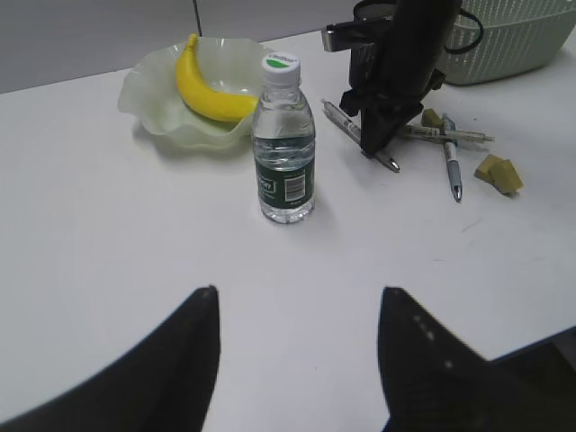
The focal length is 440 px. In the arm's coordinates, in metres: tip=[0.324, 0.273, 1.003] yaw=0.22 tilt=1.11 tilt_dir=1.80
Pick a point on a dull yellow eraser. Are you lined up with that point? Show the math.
Dull yellow eraser: at (507, 180)
Spot straight below the gripper: below the image
Error right in the image ~ 0.219 m
Error up in the image ~ 0.272 m
Image right, in the arm's axes = (cos(yaw), sin(yaw)) = (cos(0.22), sin(0.22)) = (0.976, 0.218)
Image up, in the arm's axes = (-sin(yaw), cos(yaw)) = (-0.218, 0.976)
Move = error right * image right + error up * image up = 0.219 * (0.976, 0.218) + 0.272 * (-0.218, 0.976) = (0.154, 0.313) m
Target = tip + move = (0.324, 0.273) + (0.154, 0.313) = (0.478, 0.586) m
Distance to move = sqrt(0.154**2 + 0.313**2) = 0.349 m
Lined up (within 0.02 m)? 0.349 >= 0.02, so no
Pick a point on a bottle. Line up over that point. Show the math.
Bottle: at (283, 126)
Spot straight below the gripper: below the image
Error right in the image ~ -0.010 m
Error up in the image ~ 0.240 m
Image right, in the arm's axes = (cos(yaw), sin(yaw)) = (cos(0.22), sin(0.22)) = (0.976, 0.218)
Image up, in the arm's axes = (-sin(yaw), cos(yaw)) = (-0.218, 0.976)
Move = error right * image right + error up * image up = -0.010 * (0.976, 0.218) + 0.240 * (-0.218, 0.976) = (-0.062, 0.232) m
Target = tip + move = (0.324, 0.273) + (-0.062, 0.232) = (0.262, 0.505) m
Distance to move = sqrt((-0.062)**2 + 0.232**2) = 0.240 m
Lined up before moving (within 0.02 m)? 0.240 >= 0.02, so no
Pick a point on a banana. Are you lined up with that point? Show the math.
Banana: at (222, 107)
Spot straight below the gripper: below the image
Error right in the image ~ -0.086 m
Error up in the image ~ 0.388 m
Image right, in the arm's axes = (cos(yaw), sin(yaw)) = (cos(0.22), sin(0.22)) = (0.976, 0.218)
Image up, in the arm's axes = (-sin(yaw), cos(yaw)) = (-0.218, 0.976)
Move = error right * image right + error up * image up = -0.086 * (0.976, 0.218) + 0.388 * (-0.218, 0.976) = (-0.169, 0.360) m
Target = tip + move = (0.324, 0.273) + (-0.169, 0.360) = (0.155, 0.633) m
Distance to move = sqrt((-0.169)**2 + 0.360**2) = 0.398 m
Lined up (within 0.02 m)? 0.398 >= 0.02, so no
